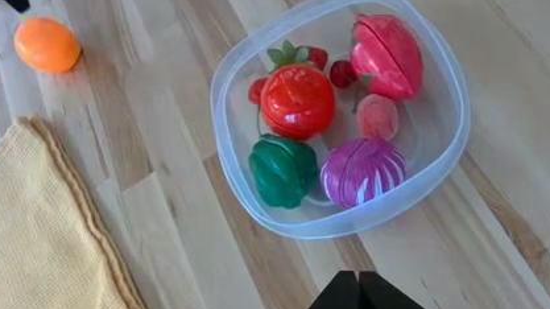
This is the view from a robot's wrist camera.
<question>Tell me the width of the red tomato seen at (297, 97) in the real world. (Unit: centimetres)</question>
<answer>4.9 cm</answer>
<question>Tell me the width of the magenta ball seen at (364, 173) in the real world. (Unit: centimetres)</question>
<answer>5.3 cm</answer>
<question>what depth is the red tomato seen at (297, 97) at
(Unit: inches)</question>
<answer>11.2 in</answer>
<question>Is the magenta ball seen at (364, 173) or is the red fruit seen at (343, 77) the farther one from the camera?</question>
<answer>the red fruit</answer>
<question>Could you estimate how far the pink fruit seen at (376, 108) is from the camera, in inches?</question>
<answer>11.3 in</answer>
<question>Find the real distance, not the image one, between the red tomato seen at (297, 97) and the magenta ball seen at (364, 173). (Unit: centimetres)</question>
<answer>6.9 cm</answer>
